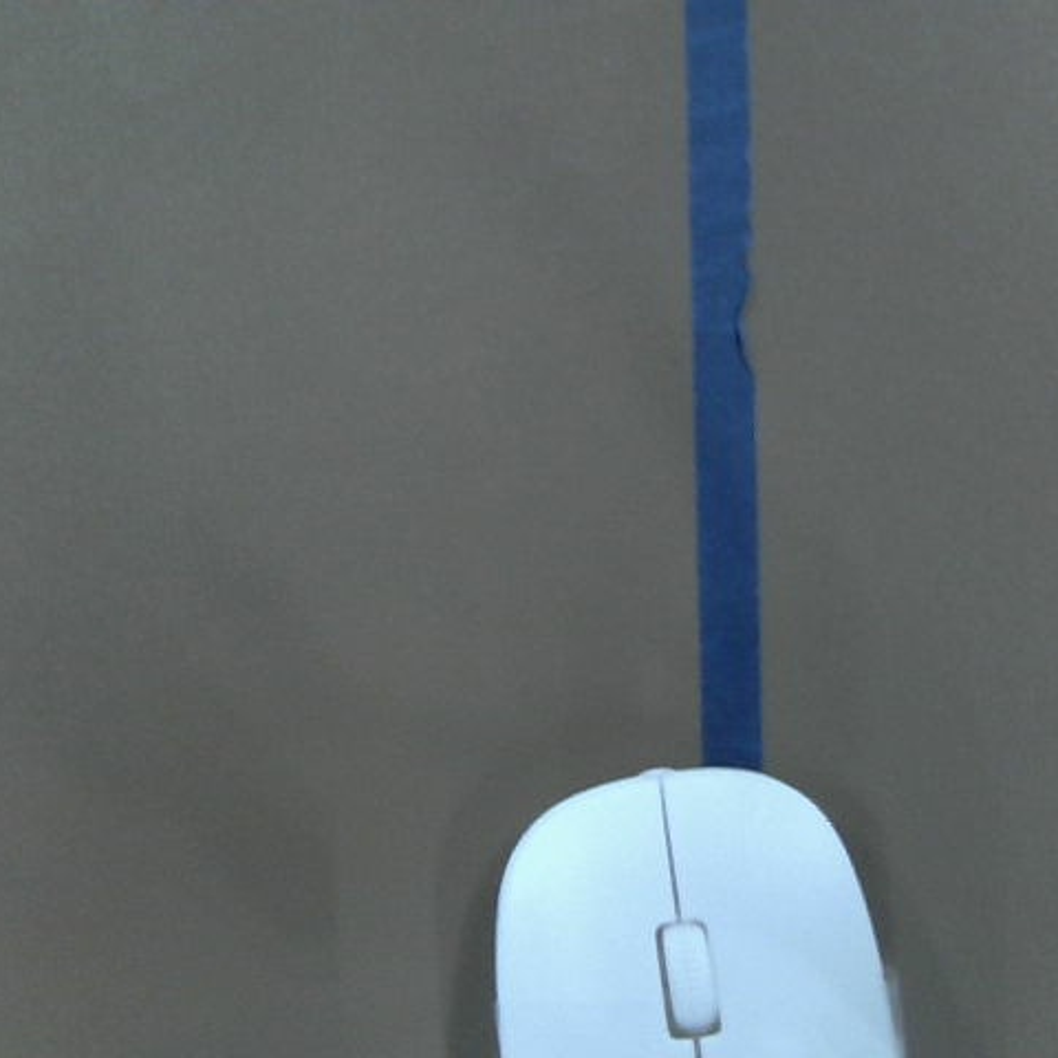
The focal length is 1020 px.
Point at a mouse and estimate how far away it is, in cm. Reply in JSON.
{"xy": [684, 915], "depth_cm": 14.1}
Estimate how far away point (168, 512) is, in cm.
16.6
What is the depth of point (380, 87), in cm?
16.3
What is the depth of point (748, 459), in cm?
16.5
